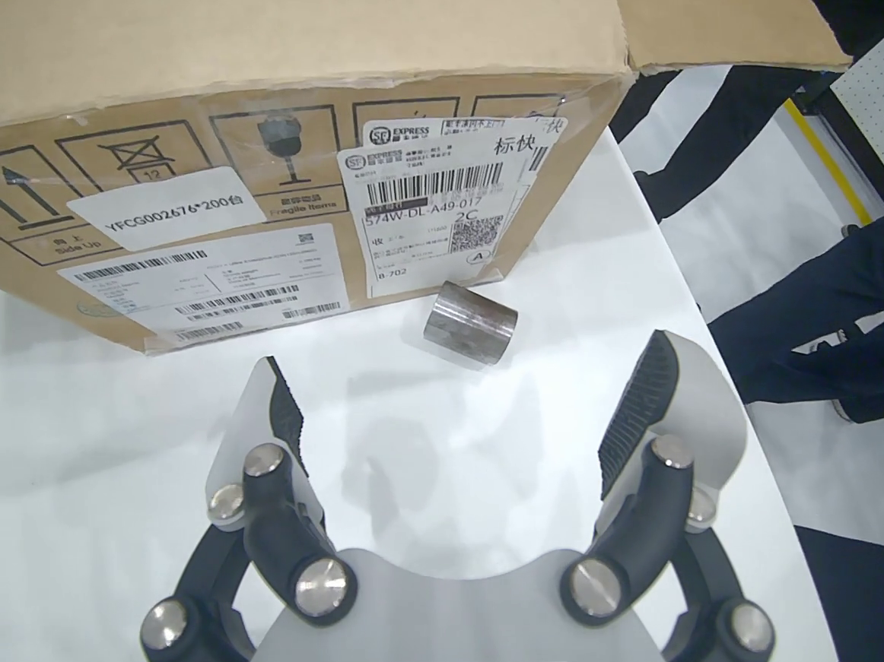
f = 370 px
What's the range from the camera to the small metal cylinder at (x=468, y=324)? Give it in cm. 21 cm
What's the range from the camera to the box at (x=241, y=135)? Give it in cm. 10 cm
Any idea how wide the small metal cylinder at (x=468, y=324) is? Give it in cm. 5 cm
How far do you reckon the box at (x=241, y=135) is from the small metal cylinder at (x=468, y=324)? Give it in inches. 6 in
